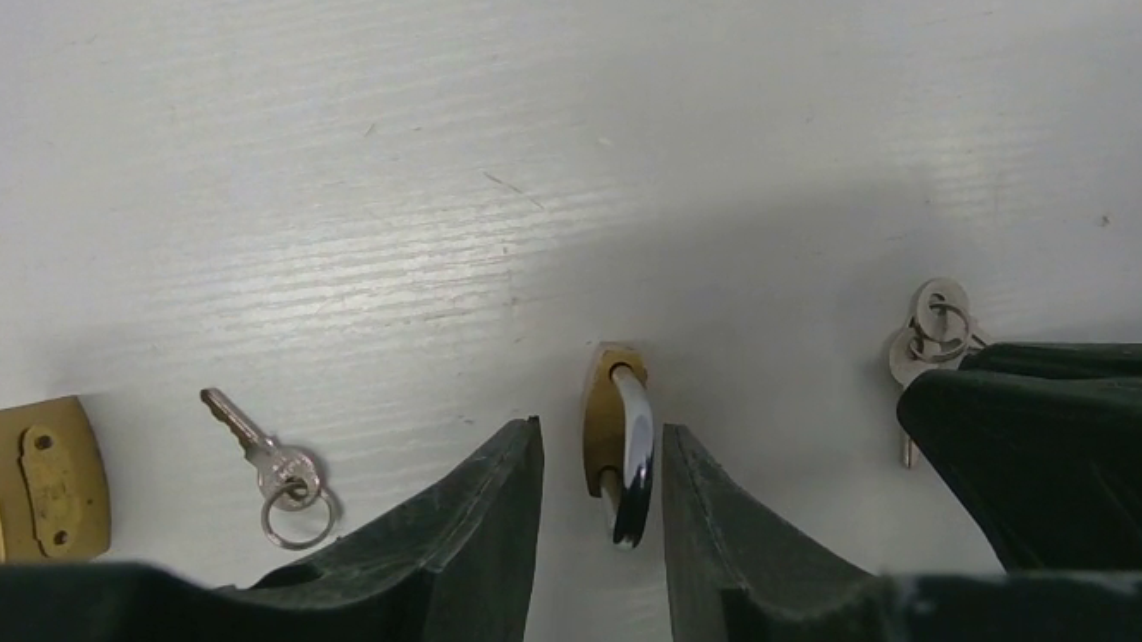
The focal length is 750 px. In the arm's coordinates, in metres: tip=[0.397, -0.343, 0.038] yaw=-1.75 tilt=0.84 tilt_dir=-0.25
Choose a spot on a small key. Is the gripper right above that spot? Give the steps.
Small key: pixel (285, 464)
Where the gripper would land: (601, 427)
Error right in the picture ≈ -0.071 m
Error up in the picture ≈ -0.010 m
Picture right, in the arm's axes = (cos(yaw), sin(yaw)) = (cos(-1.75), sin(-1.75)) = (-0.178, -0.984)
Picture up, in the arm's axes = (-sin(yaw), cos(yaw)) = (0.984, -0.178)
Move = error right × picture right + error up × picture up = -0.071 × (-0.178, -0.984) + (-0.010) × (0.984, -0.178) = (0.003, 0.072) m
Goal = tip + move = (0.397, -0.343) + (0.003, 0.072) = (0.400, -0.271) m
Length of the move = √(0.003² + 0.072²) = 0.072 m
Lined up (within 0.02 m)? 0.072 ≥ 0.02, so no
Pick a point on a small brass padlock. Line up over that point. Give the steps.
Small brass padlock: pixel (18, 498)
Where the gripper would land: (601, 427)
Error right in the picture ≈ -0.113 m
Error up in the picture ≈ -0.011 m
Picture right, in the arm's axes = (cos(yaw), sin(yaw)) = (cos(-1.75), sin(-1.75)) = (-0.178, -0.984)
Picture up, in the arm's axes = (-sin(yaw), cos(yaw)) = (0.984, -0.178)
Move = error right × picture right + error up × picture up = -0.113 × (-0.178, -0.984) + (-0.011) × (0.984, -0.178) = (0.009, 0.113) m
Goal = tip + move = (0.397, -0.343) + (0.009, 0.113) = (0.406, -0.230) m
Length of the move = √(0.009² + 0.113²) = 0.113 m
Lined up to begin with (within 0.02 m)? 0.113 ≥ 0.02, so no
